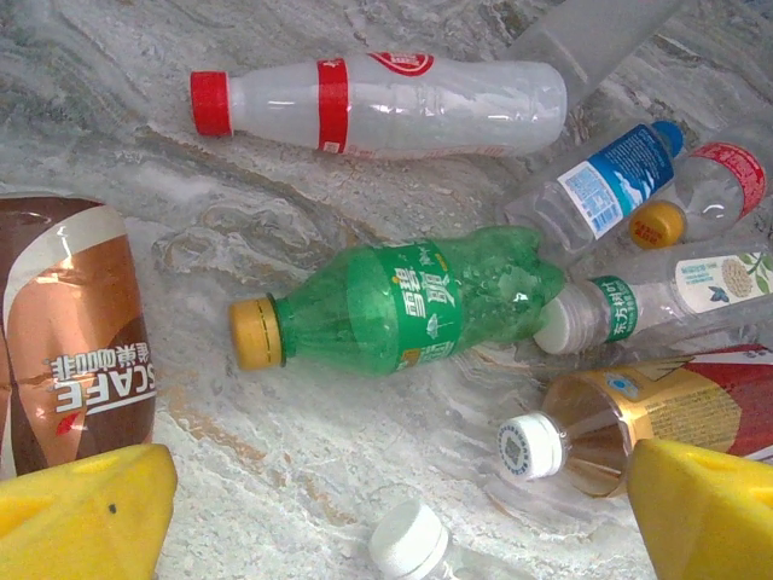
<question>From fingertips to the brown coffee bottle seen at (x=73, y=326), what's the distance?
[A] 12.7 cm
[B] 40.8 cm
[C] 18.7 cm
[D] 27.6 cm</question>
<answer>[A] 12.7 cm</answer>
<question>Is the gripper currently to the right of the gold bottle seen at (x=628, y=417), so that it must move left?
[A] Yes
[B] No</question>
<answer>[B] No</answer>
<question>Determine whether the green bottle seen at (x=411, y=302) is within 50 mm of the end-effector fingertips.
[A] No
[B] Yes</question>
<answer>[A] No</answer>
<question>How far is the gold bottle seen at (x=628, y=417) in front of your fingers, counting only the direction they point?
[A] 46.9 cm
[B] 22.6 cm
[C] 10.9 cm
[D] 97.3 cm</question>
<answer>[C] 10.9 cm</answer>
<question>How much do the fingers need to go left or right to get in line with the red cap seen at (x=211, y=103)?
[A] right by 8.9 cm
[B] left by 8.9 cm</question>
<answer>[B] left by 8.9 cm</answer>
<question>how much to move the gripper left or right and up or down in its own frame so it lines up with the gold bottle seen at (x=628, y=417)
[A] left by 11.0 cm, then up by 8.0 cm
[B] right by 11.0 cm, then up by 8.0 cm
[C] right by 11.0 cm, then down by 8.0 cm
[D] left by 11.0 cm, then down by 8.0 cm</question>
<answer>[C] right by 11.0 cm, then down by 8.0 cm</answer>
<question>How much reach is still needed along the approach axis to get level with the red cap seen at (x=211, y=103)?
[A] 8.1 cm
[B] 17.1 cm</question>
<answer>[B] 17.1 cm</answer>
